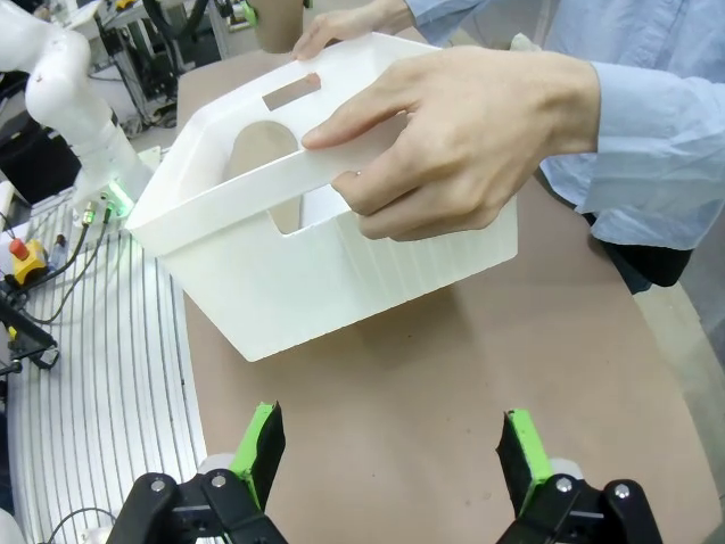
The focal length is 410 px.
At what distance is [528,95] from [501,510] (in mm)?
404

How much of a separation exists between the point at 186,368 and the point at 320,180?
0.51 m

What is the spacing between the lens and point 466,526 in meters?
0.37

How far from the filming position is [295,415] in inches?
17.56

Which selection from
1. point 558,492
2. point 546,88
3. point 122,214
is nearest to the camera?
point 558,492

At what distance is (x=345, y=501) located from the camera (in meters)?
0.39

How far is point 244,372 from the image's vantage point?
476mm

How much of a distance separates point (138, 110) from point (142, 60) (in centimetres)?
35.4

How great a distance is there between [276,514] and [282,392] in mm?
145

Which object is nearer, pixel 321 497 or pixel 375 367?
pixel 321 497

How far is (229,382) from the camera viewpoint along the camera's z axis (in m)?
0.47

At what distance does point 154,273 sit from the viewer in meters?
0.72

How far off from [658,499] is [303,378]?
1.548ft

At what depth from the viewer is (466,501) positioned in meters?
0.38

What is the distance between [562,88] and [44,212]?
1.14 metres

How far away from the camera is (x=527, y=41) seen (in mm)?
2033

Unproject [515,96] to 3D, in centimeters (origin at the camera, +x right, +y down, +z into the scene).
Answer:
(7.2, -8.4, 17.4)

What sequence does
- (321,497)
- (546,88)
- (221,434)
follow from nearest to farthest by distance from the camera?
(546,88) < (321,497) < (221,434)

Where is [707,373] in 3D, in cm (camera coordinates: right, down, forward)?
(143.6, 41.2, 123.6)

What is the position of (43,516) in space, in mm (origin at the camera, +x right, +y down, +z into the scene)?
(-584, 439, 483)

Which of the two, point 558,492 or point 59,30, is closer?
point 558,492

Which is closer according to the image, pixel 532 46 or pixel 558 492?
pixel 558 492

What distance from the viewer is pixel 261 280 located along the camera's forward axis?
0.942 ft
